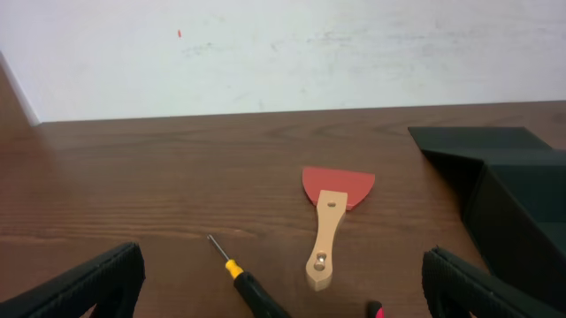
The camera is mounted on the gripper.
Closer to the jaws, the orange-bladed scraper at (332,220) or is it the black-handled screwdriver at (243,283)? Answer: That's the black-handled screwdriver.
